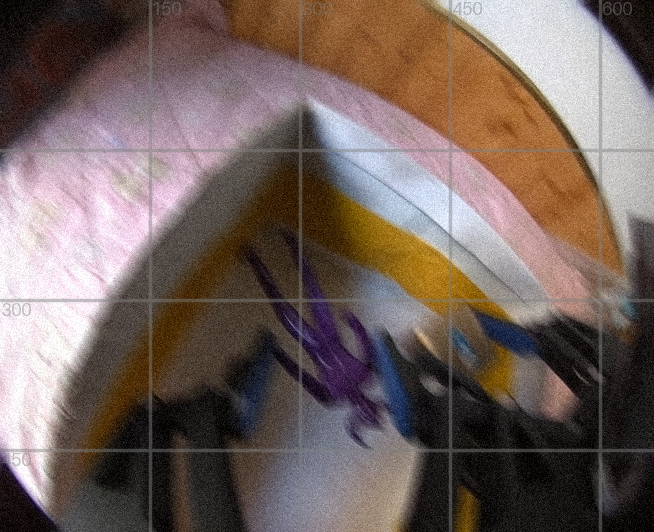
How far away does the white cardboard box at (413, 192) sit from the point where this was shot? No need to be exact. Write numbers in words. one hundred twenty-five millimetres
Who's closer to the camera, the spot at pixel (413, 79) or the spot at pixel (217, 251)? the spot at pixel (217, 251)
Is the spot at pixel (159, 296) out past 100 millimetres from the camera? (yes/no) no
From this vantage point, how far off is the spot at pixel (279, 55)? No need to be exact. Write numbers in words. three hundred forty-one millimetres
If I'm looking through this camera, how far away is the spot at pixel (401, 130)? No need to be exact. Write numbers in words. three hundred fifty-nine millimetres
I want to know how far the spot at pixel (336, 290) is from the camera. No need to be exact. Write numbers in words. two hundred eight millimetres
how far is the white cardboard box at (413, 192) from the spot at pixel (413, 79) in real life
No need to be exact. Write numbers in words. three hundred ninety-one millimetres
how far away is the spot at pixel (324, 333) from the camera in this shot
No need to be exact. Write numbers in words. one hundred seventeen millimetres
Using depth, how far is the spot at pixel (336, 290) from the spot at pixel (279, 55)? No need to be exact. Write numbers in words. four hundred fifty-two millimetres
